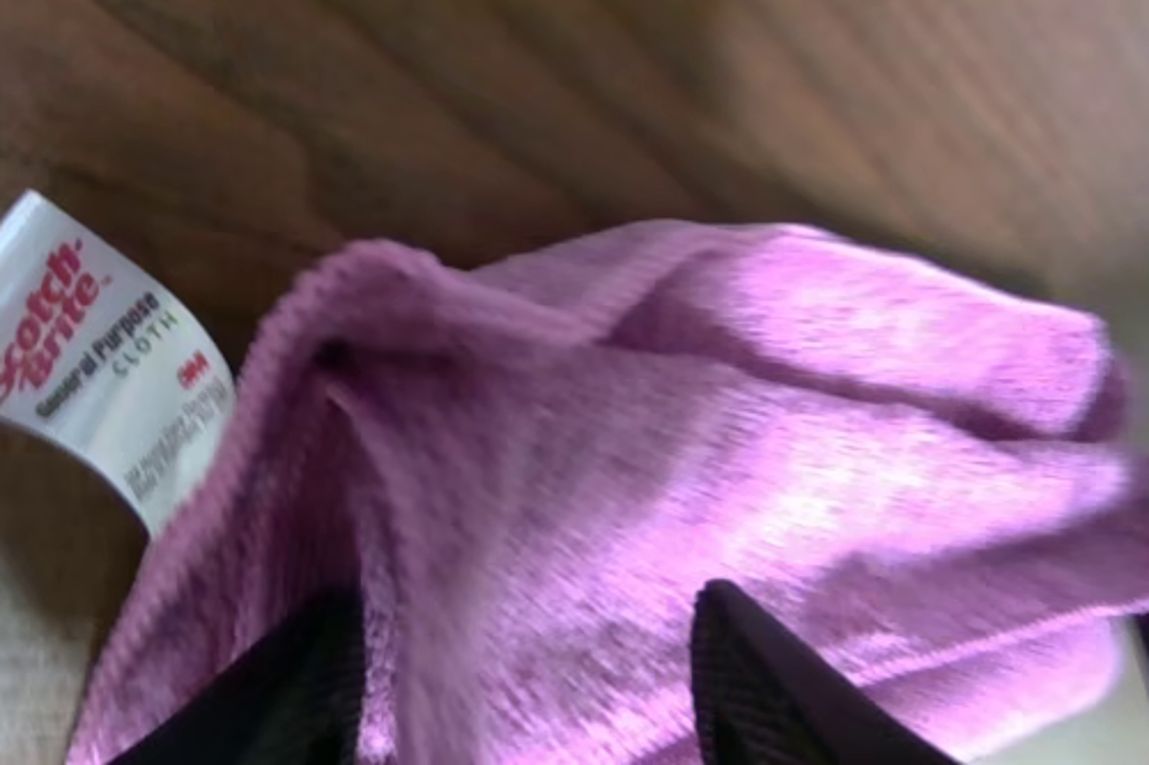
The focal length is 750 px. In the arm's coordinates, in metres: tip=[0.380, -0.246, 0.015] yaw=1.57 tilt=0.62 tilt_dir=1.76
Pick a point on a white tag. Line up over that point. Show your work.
White tag: pixel (56, 343)
Going straight down, the gripper lands at: (465, 577)
Error right in the image: about -0.042 m
Error up in the image: about 0.037 m
Image right, in the arm's axes = (cos(yaw), sin(yaw)) = (cos(1.57), sin(1.57)) = (0.001, 1.000)
Image up, in the arm's axes = (-sin(yaw), cos(yaw)) = (-1.000, 0.001)
Move = error right * image right + error up * image up = -0.042 * (0.001, 1.000) + 0.037 * (-1.000, 0.001) = (-0.037, -0.042) m
Target = tip + move = (0.380, -0.246) + (-0.037, -0.042) = (0.343, -0.288) m
Length of the move = sqrt((-0.037)^2 + (-0.042)^2) = 0.056 m
Lined up already (within 0.02 m)? 0.056 >= 0.02, so no
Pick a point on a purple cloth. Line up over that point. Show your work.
Purple cloth: pixel (607, 421)
Going straight down, the gripper lands at: (465, 577)
Error right in the image: about 0.030 m
Error up in the image: about 0.013 m
Image right, in the arm's axes = (cos(yaw), sin(yaw)) = (cos(1.57), sin(1.57)) = (0.001, 1.000)
Image up, in the arm's axes = (-sin(yaw), cos(yaw)) = (-1.000, 0.001)
Move = error right * image right + error up * image up = 0.030 * (0.001, 1.000) + 0.013 * (-1.000, 0.001) = (-0.013, 0.030) m
Target = tip + move = (0.380, -0.246) + (-0.013, 0.030) = (0.367, -0.216) m
Length of the move = sqrt((-0.013)^2 + 0.030^2) = 0.033 m
Lined up already (within 0.02 m)? 0.033 >= 0.02, so no
